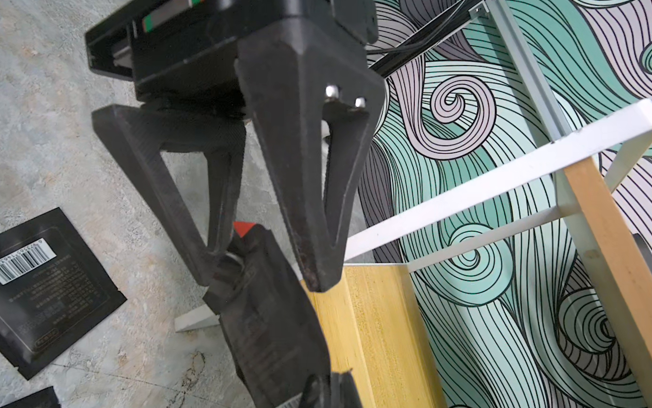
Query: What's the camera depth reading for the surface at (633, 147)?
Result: 160 mm
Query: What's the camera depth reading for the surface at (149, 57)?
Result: 108 mm
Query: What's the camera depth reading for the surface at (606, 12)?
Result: 542 mm
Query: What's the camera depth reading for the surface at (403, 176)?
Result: 696 mm
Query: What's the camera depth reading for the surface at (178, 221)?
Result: 121 mm
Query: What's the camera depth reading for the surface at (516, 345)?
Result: 538 mm
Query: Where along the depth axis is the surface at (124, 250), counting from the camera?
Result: 285 mm
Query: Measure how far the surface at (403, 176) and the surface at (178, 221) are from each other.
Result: 621 mm
